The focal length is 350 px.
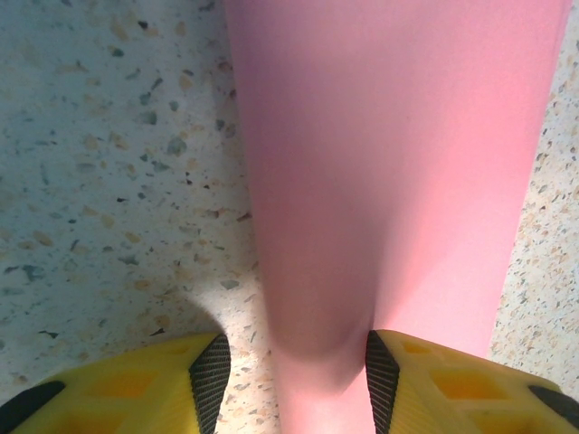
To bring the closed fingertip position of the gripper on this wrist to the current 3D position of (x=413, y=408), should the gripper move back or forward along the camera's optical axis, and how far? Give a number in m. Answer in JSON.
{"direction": "back", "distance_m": 0.033}

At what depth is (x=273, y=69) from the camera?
0.066 meters

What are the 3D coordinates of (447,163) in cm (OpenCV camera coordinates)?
(4.1, -1.4, 9.0)

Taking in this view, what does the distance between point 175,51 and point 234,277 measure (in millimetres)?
50

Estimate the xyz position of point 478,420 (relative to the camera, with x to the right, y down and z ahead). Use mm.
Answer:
(30, 33, 55)

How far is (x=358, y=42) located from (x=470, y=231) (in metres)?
0.067

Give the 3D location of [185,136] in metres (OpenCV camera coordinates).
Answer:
(-0.020, -0.015, 0.067)

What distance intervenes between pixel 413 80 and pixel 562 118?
0.062 m

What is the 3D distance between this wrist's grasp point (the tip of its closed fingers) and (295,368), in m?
0.011

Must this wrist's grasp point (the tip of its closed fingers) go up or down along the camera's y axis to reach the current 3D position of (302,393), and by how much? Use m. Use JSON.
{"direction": "down", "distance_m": 0.018}

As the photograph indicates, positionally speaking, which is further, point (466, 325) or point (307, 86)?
point (466, 325)

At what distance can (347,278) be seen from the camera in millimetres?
92

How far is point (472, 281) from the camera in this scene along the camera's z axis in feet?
0.382

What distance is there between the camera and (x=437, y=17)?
2.89 inches

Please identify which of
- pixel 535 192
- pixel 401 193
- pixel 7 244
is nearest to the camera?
pixel 7 244

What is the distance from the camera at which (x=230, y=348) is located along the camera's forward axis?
9.3 cm

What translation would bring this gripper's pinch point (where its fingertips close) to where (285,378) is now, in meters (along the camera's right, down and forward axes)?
(-0.002, 0.013, 0.008)

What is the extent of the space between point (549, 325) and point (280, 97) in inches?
6.55

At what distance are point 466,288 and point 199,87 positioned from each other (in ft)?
0.339

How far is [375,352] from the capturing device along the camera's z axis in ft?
0.272

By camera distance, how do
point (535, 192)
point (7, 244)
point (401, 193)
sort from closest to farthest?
1. point (7, 244)
2. point (401, 193)
3. point (535, 192)

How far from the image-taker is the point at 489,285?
123 mm

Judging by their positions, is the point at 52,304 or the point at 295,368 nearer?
the point at 52,304

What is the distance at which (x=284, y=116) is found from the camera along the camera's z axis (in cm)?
7.0

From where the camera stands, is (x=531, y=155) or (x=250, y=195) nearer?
(x=250, y=195)

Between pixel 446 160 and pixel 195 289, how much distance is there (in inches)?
2.75

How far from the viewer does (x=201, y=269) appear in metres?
0.080
